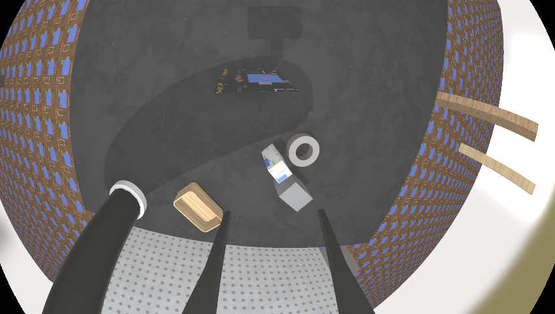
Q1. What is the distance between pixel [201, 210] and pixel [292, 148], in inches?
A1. 9 inches

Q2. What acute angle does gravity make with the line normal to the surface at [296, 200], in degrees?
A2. 0 deg

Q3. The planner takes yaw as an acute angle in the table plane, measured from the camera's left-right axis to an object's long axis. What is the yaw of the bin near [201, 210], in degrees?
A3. 59 deg

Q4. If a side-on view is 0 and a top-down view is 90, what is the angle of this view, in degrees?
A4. 64 deg

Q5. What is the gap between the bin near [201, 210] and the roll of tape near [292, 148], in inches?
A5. 7 inches

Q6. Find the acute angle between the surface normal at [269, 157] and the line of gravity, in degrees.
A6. 90 deg

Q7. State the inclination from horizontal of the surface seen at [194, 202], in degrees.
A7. 0 deg

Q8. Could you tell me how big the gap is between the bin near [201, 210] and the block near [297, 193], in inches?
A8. 5 inches

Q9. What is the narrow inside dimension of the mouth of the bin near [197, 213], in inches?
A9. 2 inches

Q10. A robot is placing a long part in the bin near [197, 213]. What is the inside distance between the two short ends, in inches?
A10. 3 inches

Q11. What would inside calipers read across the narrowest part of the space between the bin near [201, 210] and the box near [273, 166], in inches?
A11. 5 inches

